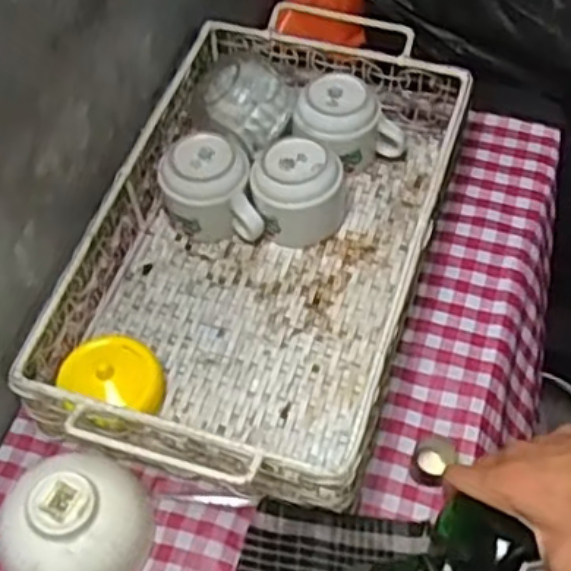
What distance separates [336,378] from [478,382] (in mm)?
112

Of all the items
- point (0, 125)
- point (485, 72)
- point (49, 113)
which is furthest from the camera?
point (485, 72)

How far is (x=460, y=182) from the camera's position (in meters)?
0.773

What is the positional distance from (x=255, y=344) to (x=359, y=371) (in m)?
0.087

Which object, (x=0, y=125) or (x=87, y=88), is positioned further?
(x=87, y=88)

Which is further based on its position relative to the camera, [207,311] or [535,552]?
[207,311]

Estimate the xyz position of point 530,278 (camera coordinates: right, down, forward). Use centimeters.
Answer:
(21.3, -0.6, 72.8)

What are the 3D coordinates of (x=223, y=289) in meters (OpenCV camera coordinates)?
(-0.053, 0.003, 0.708)

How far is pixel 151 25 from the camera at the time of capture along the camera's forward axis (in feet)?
2.351

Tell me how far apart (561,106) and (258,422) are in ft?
1.503

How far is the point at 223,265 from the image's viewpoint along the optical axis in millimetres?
722

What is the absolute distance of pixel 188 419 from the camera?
64.2cm

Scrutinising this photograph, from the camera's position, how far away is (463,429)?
0.633 m

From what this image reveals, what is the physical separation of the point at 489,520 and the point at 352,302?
0.246 metres

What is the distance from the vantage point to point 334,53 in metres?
0.766

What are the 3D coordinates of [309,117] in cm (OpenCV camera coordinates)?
(2.1, -14.5, 73.2)

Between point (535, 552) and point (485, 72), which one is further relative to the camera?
point (485, 72)

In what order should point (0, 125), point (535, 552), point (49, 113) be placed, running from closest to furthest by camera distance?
point (535, 552) → point (0, 125) → point (49, 113)

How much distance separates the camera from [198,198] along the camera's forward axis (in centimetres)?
70.2

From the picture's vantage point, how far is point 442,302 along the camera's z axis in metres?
0.699

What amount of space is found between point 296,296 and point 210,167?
0.429 ft

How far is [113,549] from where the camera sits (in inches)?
21.77

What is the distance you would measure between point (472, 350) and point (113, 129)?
0.346 meters
